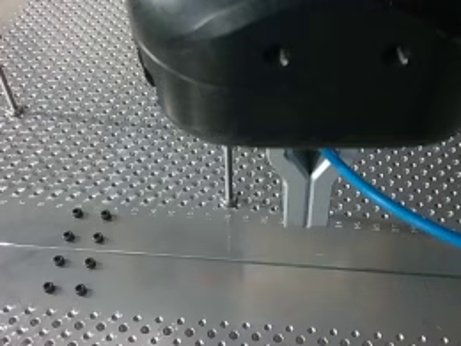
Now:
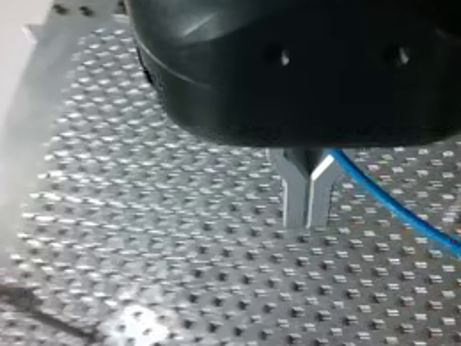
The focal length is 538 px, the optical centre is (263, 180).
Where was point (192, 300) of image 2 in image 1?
out of view
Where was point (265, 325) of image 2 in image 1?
out of view
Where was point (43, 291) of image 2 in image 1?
out of view
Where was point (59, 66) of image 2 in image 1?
out of view
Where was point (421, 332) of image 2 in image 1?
out of view
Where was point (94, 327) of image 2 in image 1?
out of view
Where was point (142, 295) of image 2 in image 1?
out of view
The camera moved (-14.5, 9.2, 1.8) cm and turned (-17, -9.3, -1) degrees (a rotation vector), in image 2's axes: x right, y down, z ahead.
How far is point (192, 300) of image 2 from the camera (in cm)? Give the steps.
Match in image 1: out of view, so can't triangulate
Depth by eye ≈ 42.2 cm
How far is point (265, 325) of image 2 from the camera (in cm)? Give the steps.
Match in image 1: out of view, so can't triangulate
Depth by eye ≈ 40.6 cm
